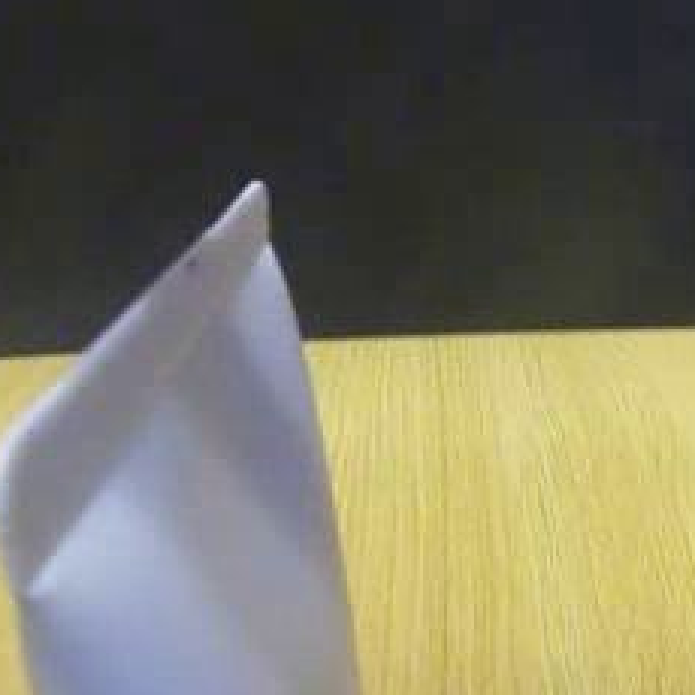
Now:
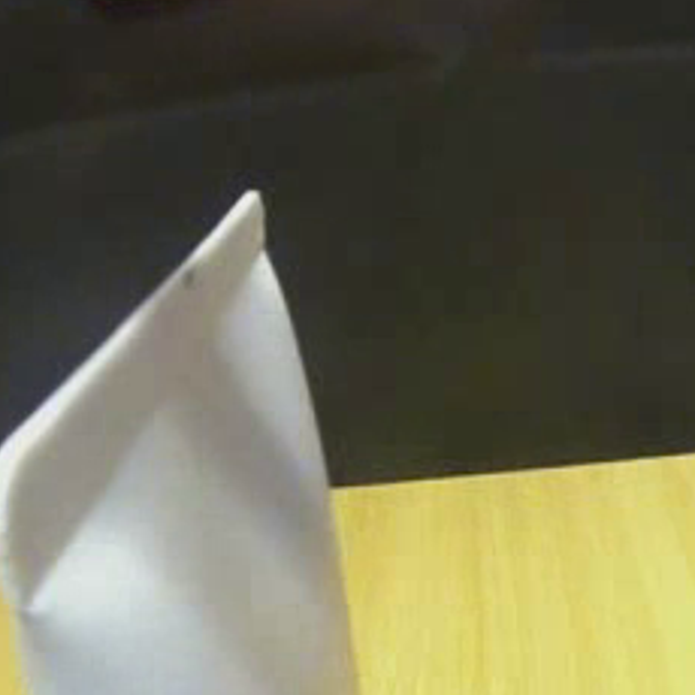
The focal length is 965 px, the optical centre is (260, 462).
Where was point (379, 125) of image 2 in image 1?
out of view
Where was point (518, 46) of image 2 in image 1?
out of view
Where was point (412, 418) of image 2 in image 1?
out of view
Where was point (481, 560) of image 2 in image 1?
out of view
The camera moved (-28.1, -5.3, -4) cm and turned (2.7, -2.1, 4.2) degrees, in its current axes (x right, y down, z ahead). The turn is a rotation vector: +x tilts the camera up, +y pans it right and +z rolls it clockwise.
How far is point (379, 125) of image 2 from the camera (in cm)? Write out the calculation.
In image 1: out of view, so can't triangulate
Depth ≈ 47.5 cm
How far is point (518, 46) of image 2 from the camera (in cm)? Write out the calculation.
In image 1: out of view, so can't triangulate
Depth ≈ 43.7 cm
